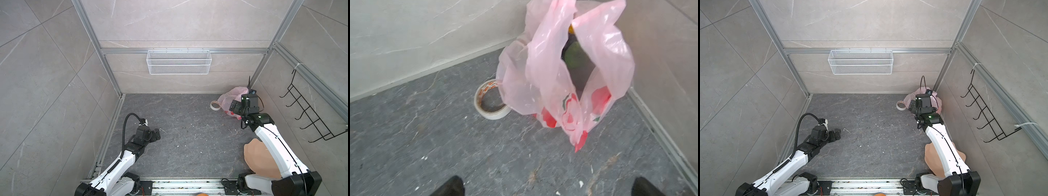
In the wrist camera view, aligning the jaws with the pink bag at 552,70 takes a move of 1 centimetre to the right and 1 centimetre up.
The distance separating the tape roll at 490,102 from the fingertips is 36 centimetres.
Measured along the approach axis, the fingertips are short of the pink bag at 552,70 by 13 centimetres.
